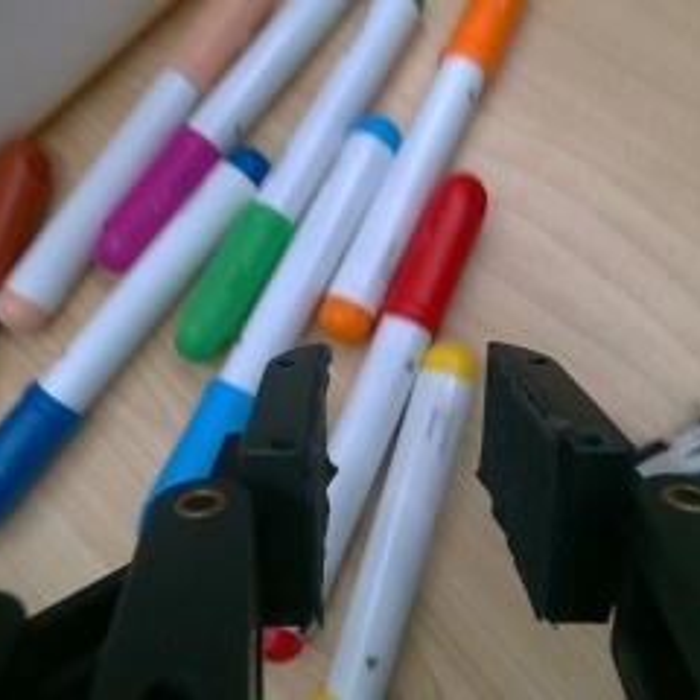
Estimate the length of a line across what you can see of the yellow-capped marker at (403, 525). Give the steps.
Real size ≈ 1.4 cm
Endpoints: (375, 517), (430, 534)
Apparent size = √((430 - 375)² + (534 - 517)²) = 58 px
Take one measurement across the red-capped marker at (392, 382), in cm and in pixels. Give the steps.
Real size ≈ 1.3 cm
Endpoints: (364, 371), (409, 390)
Apparent size = √((409 - 364)² + (390 - 371)²) = 49 px
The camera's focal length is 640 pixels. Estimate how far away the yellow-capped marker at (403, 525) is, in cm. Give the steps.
Depth = focal length × real size / apparent size = 640 × 1.4 / 58 = 15.4 cm
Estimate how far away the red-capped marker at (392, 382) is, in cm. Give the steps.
Depth = focal length × real size / apparent size = 640 × 1.3 / 49 = 17.0 cm
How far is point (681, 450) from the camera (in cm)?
14.5
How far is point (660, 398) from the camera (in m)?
0.169
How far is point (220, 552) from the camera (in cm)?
6.2
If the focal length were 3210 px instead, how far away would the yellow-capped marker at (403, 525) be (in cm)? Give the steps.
Depth = focal length × real size / apparent size = 3210 × 1.4 / 58 = 77.5 cm
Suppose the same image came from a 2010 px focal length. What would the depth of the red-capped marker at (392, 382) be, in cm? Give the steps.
Depth = focal length × real size / apparent size = 2010 × 1.3 / 49 = 53.3 cm
